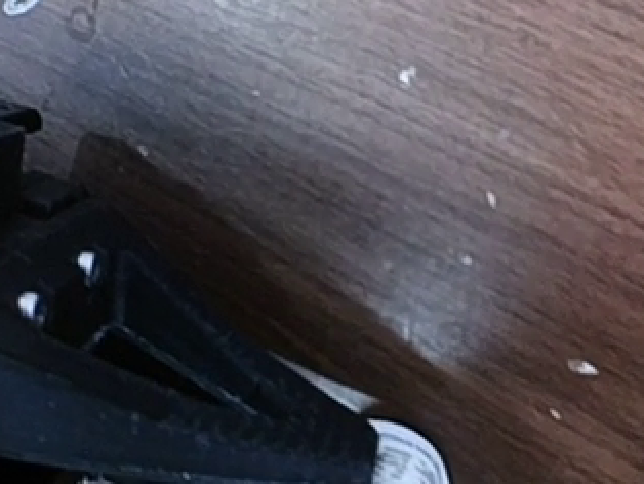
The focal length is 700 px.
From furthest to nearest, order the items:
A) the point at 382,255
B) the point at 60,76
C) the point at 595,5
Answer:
the point at 60,76, the point at 382,255, the point at 595,5

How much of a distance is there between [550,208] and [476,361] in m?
0.033

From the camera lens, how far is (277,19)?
13.8 centimetres

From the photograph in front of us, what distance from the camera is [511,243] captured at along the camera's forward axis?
0.412 feet

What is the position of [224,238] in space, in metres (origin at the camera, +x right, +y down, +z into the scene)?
(-0.021, -0.001, 0.148)

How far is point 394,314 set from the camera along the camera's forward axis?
0.444 ft

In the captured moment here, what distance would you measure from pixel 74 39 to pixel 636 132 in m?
0.127

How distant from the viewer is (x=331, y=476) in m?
0.110

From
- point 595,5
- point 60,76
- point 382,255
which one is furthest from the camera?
point 60,76

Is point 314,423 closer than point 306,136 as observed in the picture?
Yes

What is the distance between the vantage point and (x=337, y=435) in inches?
4.54

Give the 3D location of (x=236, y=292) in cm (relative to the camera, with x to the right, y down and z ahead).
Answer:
(-1.8, 1.1, 14.8)

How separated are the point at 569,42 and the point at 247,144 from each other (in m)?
0.067

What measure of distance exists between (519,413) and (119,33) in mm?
120

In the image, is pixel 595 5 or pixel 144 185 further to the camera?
pixel 144 185

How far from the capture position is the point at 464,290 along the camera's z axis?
13.0 centimetres

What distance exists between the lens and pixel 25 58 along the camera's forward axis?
0.538 ft

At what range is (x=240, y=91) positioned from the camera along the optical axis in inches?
5.60

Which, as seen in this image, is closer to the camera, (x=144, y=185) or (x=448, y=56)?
(x=448, y=56)

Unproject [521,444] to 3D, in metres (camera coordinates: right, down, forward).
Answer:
(0.039, 0.039, 0.129)

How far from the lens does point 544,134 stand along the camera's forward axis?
0.121 m

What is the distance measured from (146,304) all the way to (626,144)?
0.312 feet
